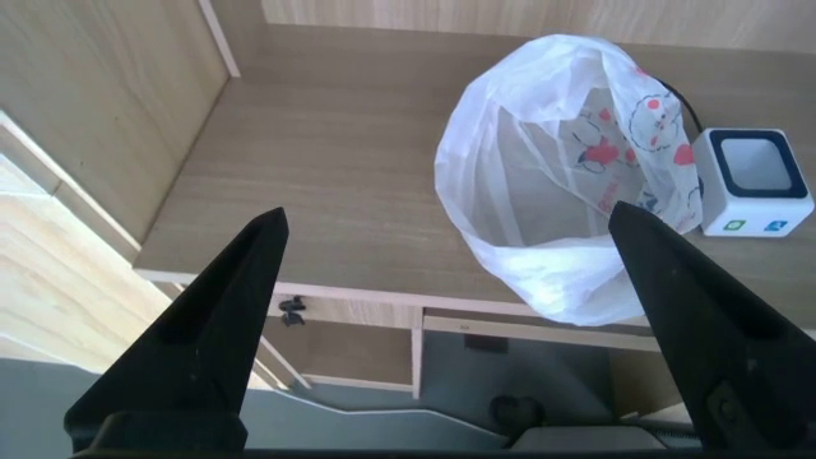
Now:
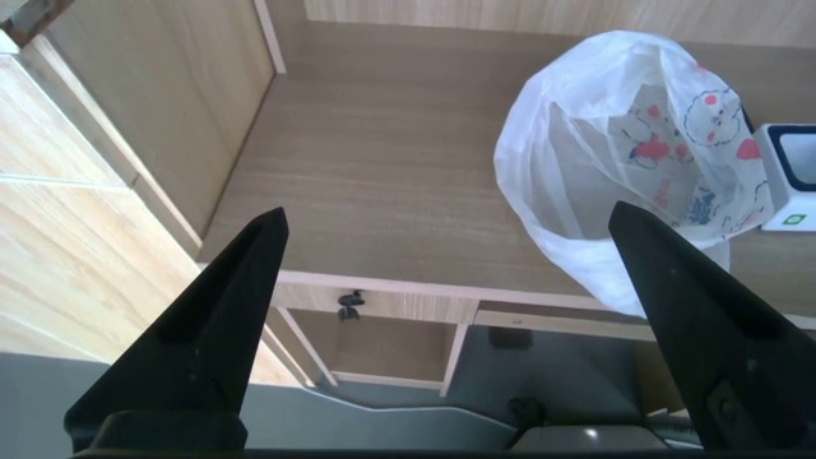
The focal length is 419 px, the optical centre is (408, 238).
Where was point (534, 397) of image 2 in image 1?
[508, 399]
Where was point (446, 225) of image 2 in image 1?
[387, 230]
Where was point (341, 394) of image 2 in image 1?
[314, 397]
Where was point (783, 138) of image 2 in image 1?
[724, 143]
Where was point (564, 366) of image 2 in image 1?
[538, 369]
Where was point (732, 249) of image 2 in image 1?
hidden
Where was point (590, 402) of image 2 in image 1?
[564, 404]
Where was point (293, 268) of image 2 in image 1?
hidden
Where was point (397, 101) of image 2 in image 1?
[349, 105]
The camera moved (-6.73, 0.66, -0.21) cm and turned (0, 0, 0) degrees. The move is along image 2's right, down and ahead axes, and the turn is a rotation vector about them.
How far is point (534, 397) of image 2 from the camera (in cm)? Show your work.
Match in image 1: (508, 399)
Lens distortion: small
Corrected for the turn = (508, 399) rotated by (0, 0, 0) degrees = (508, 399)
Shift in x = 508 - 534 = -26 px
Pixels from centre = 508 - 408 = 100 px
Depth = (focal length × move right - pixels from centre × move ahead) / shift = (419 × (-6.73) - 100 × (-0.21)) / (-26) = (-2819.87 - (-21)) / (-26) = -2798.87 / (-26) = 107.6 cm
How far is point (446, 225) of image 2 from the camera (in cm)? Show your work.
Match in image 1: (387, 230)
Lens distortion: small
Corrected for the turn = (387, 230) rotated by (0, 0, 0) degrees = (387, 230)
Shift in x = 387 - 446 = -59 px
Pixels from centre = 387 - 408 = -21 px
Depth = (focal length × move right - pixels from centre × move ahead) / shift = (419 × (-6.73) - (-21) × (-0.21)) / (-59) = (-2819.87 - 4.41) / (-59) = -2824.28 / (-59) = 47.9 cm
